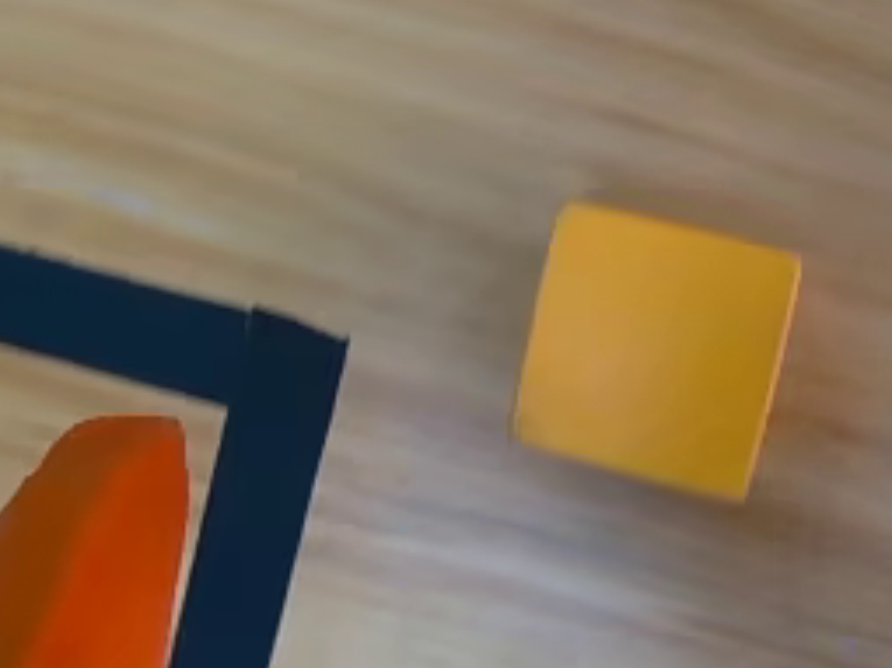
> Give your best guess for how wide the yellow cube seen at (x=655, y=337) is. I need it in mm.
About 38 mm
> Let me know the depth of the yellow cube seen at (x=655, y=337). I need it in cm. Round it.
About 21 cm
